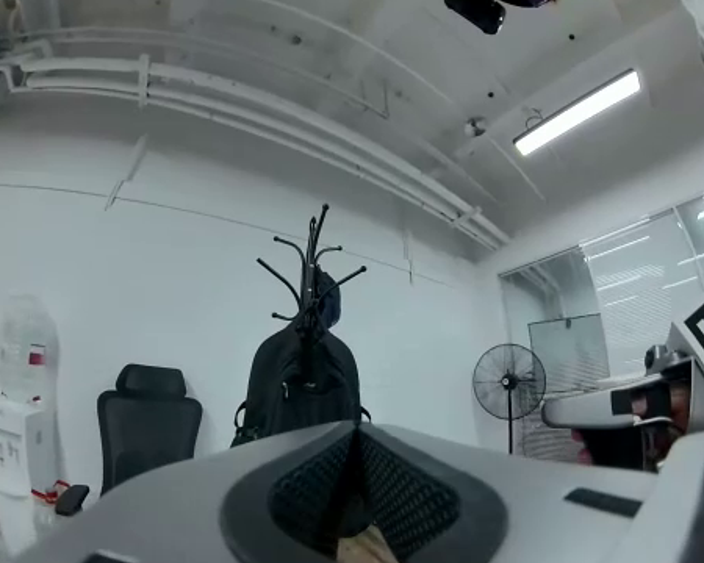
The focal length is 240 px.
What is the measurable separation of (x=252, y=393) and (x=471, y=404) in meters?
2.44

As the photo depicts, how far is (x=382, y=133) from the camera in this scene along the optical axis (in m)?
2.42

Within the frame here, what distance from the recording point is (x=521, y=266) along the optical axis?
251.8 cm

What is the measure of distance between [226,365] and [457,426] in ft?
7.00

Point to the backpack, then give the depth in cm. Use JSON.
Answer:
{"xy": [305, 383], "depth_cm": 57.9}

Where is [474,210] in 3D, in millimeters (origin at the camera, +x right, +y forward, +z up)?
(1221, 2205, 733)

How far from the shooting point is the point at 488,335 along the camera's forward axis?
2682 millimetres

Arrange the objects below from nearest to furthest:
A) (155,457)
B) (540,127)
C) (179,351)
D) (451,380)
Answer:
(155,457), (179,351), (540,127), (451,380)

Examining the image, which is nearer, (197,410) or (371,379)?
(197,410)

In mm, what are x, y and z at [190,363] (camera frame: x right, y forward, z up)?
(-880, 1078, -427)

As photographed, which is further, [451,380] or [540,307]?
[540,307]

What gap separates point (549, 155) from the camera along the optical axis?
219.8cm

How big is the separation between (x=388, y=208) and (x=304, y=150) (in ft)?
3.72

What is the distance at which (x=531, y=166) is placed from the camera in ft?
8.00

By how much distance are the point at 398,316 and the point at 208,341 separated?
1463 mm

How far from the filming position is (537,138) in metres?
1.49

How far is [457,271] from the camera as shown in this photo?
2.80m

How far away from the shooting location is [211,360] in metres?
1.15
